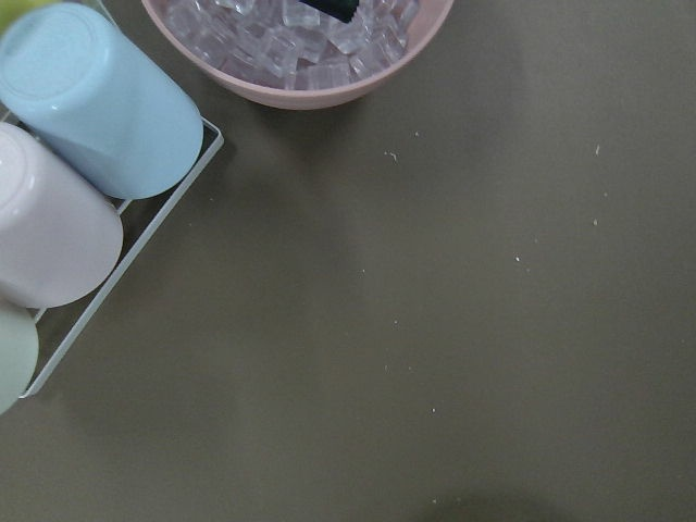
Could you tell me how far apart pixel (299, 494) and the cup rack at (135, 248) really are? Answer: About 206 mm
camera to pixel (158, 45) distance pls Answer: About 376 mm
What is the distance between the camera and the cup rack at (135, 248)? Answer: About 353 mm
